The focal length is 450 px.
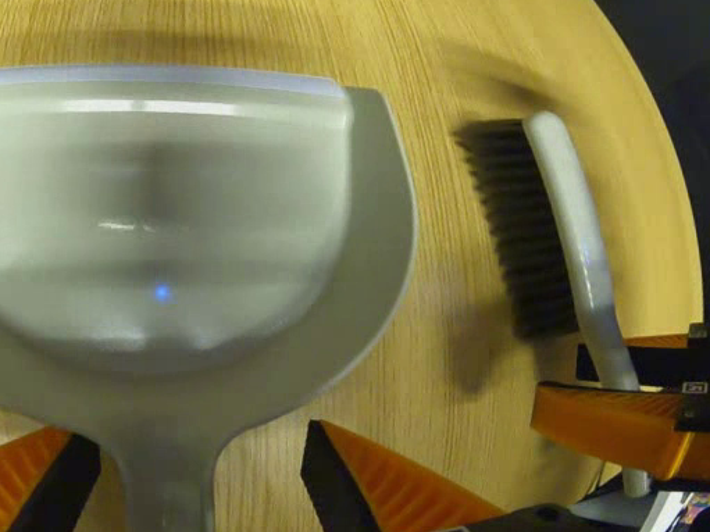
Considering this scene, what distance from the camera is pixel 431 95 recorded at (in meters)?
0.252

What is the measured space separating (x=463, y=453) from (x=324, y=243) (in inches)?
6.61

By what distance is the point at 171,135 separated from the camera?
142 mm

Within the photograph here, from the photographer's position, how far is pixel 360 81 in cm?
22.9

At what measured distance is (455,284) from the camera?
239 mm

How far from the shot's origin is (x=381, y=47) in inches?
9.48

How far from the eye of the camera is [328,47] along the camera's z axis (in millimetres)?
223

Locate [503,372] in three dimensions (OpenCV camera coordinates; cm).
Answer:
(9.4, 7.1, 25.3)

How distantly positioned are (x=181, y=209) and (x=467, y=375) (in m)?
0.182

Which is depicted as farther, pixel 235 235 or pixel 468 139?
pixel 468 139

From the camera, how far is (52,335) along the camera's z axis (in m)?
0.124

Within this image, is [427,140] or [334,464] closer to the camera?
[334,464]

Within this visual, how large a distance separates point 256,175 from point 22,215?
0.088m

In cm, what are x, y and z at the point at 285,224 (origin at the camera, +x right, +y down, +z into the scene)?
(-2.6, -1.8, 16.5)

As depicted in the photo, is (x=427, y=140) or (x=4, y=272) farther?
(x=427, y=140)

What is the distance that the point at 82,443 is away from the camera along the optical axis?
10.4 cm

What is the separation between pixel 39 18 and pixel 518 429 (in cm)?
38.6
